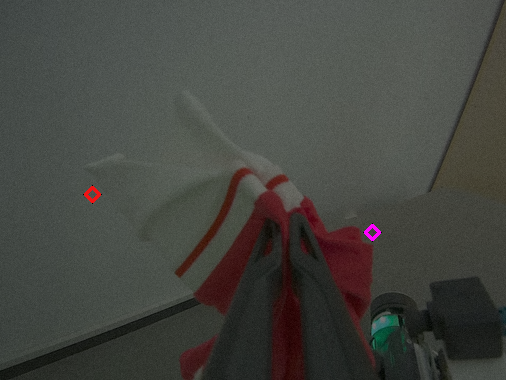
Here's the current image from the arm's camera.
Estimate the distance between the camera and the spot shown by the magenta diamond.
about 0.677 metres
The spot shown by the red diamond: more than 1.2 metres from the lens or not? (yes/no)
no
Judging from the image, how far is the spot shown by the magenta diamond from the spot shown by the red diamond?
about 0.682 metres
